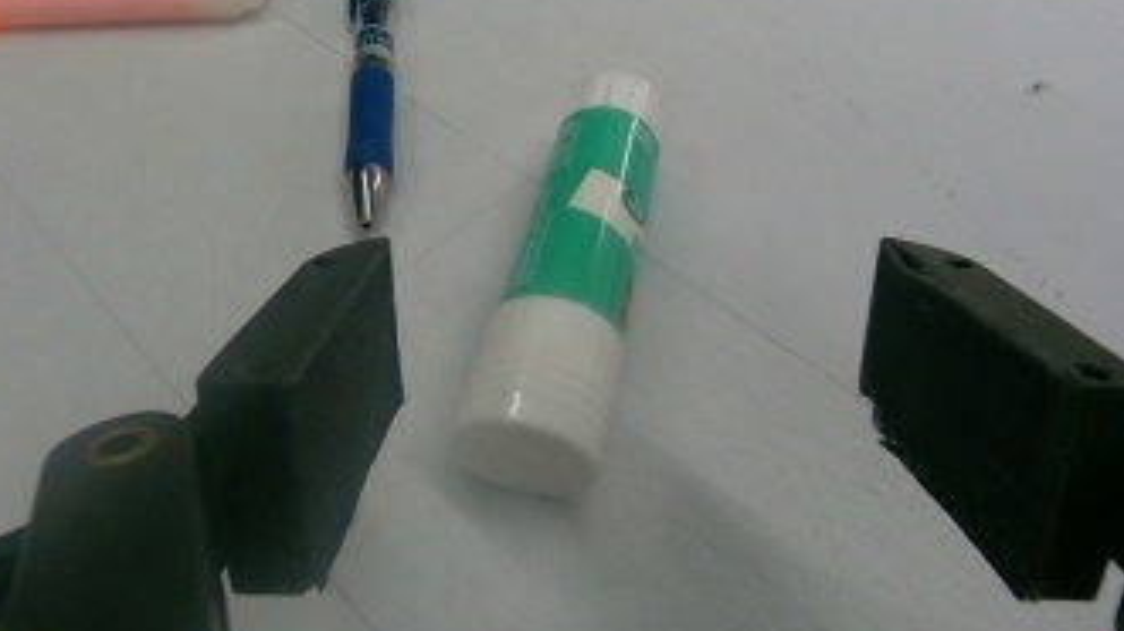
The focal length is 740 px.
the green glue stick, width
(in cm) 2.2
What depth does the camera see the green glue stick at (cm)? 11.6
